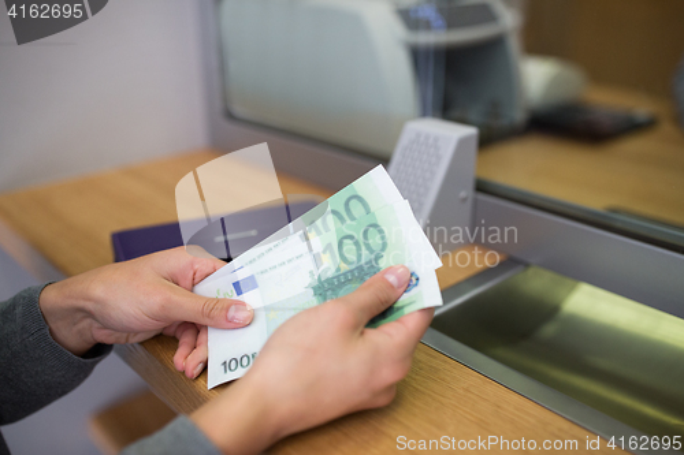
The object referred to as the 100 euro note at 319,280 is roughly 0.140 meters long.
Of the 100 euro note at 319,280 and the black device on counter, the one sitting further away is the black device on counter.
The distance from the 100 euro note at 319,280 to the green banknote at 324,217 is 0.039 meters.
